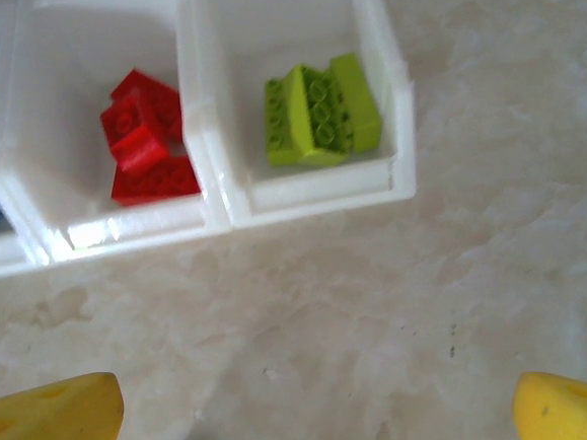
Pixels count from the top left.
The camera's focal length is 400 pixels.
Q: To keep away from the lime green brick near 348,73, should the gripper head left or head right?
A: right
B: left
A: B
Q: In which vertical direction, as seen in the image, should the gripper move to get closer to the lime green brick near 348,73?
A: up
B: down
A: A
